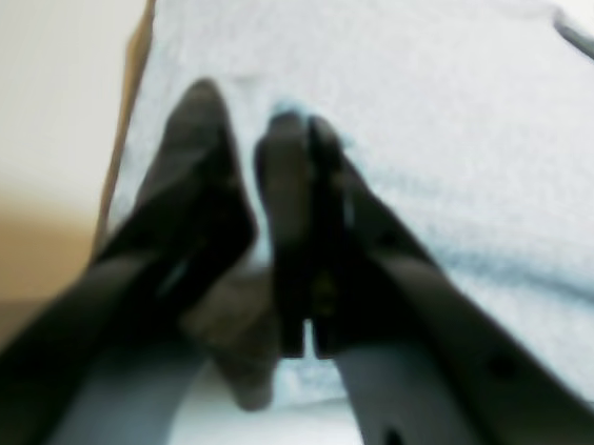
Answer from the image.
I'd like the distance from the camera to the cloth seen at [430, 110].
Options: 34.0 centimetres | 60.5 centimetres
34.0 centimetres
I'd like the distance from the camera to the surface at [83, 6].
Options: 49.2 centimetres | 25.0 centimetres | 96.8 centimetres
25.0 centimetres
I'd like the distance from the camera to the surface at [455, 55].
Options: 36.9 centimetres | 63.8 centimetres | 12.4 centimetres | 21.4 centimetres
36.9 centimetres
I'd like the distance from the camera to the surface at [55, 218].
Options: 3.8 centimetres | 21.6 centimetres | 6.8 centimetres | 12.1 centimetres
21.6 centimetres
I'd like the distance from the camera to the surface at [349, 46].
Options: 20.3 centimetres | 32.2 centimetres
32.2 centimetres
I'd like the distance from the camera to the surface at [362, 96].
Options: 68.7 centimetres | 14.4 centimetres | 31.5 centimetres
31.5 centimetres
